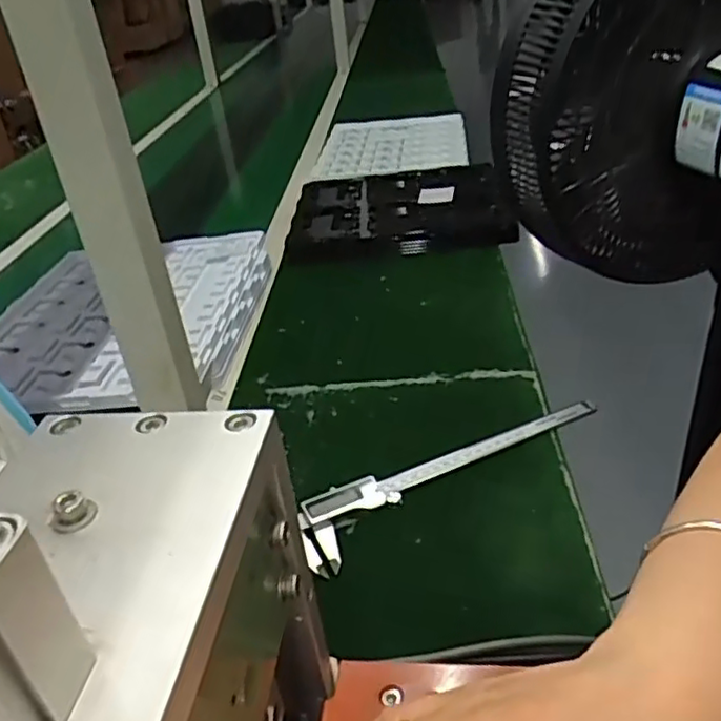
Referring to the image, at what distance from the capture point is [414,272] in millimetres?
857

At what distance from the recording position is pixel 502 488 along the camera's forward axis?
522 mm

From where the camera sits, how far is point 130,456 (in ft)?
0.679

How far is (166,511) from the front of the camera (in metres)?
0.181

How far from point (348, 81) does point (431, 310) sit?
5.296ft

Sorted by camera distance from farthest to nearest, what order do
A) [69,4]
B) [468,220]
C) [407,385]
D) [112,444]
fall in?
[468,220] → [407,385] → [69,4] → [112,444]

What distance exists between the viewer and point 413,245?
907 mm

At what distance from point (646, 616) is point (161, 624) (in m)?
0.186

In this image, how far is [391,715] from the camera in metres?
0.235

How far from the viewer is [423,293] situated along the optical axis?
815 millimetres

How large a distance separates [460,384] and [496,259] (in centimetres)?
25.4

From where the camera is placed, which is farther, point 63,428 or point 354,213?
point 354,213

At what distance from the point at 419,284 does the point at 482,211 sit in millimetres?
225

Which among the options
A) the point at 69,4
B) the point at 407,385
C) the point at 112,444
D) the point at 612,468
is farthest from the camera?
the point at 612,468

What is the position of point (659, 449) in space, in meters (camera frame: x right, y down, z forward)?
(0.493, 0.146, 1.124)

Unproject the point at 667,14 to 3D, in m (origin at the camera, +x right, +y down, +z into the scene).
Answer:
(0.258, -0.291, 0.575)

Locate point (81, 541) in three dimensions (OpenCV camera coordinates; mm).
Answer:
(-72, 47, 176)

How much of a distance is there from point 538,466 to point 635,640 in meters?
0.293

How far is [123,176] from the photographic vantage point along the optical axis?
1.513 feet

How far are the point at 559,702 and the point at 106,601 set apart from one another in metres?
0.146

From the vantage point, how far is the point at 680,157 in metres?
0.552

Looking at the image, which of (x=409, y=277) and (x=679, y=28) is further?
(x=409, y=277)
